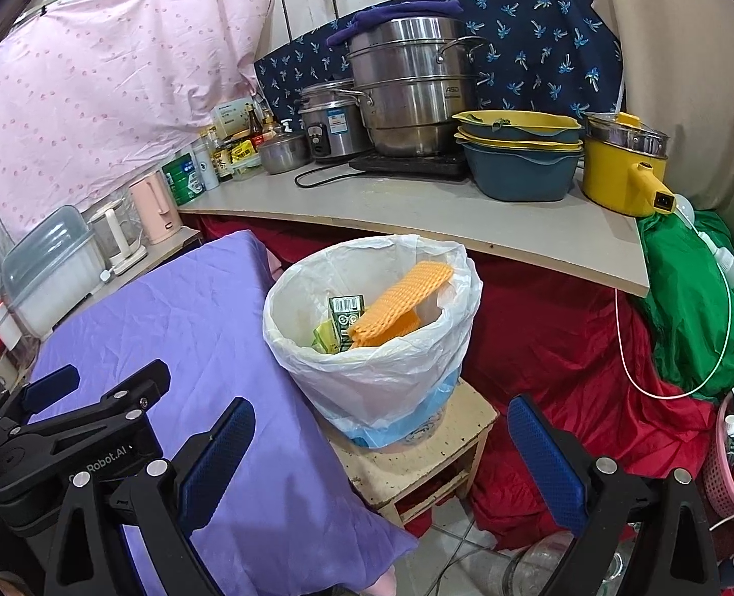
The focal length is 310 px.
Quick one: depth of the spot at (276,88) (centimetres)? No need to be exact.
115
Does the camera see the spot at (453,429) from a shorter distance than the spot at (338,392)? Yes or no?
No.
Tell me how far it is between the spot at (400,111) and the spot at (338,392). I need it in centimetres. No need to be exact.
54
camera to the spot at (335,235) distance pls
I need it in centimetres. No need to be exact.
70
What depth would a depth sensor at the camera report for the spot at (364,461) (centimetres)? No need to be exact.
45
